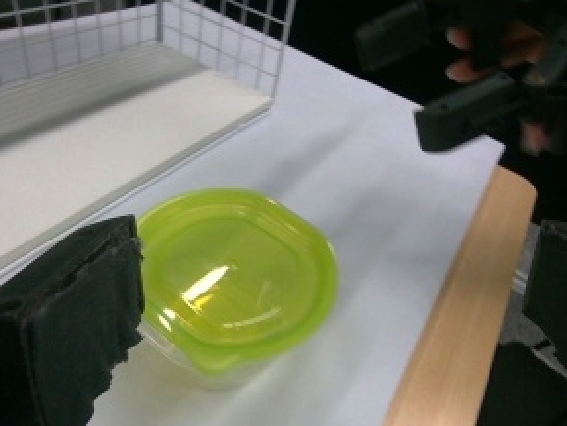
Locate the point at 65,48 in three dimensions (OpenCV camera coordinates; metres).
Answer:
(-0.226, -0.171, 0.449)

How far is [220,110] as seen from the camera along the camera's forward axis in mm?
400

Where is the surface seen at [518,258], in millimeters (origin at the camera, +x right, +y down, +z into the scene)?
(220, 42, 390)

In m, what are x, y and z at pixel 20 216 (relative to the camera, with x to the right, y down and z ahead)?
(-0.160, 0.003, 0.263)

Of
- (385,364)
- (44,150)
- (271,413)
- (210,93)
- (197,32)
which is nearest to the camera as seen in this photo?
(271,413)

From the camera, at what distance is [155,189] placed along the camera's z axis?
0.33 metres

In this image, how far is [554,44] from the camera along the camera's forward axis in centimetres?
17.3

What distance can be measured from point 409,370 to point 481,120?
0.579 feet

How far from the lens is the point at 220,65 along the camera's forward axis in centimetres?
50.1

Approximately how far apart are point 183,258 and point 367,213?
7.56 inches

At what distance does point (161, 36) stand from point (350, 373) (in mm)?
417

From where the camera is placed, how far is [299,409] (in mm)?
223

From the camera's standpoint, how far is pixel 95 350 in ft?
0.25

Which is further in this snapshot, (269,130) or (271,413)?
(269,130)

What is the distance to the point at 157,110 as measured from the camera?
37.8 cm

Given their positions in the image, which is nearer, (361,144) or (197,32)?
(361,144)

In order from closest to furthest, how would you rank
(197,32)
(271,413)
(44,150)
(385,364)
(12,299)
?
(12,299) < (271,413) < (385,364) < (44,150) < (197,32)

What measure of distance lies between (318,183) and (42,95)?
0.24 m

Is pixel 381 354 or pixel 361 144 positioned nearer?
pixel 381 354

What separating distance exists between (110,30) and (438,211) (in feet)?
1.38

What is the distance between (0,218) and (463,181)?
39.5 centimetres

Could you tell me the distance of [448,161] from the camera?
17.80 inches

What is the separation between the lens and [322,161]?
0.40 metres
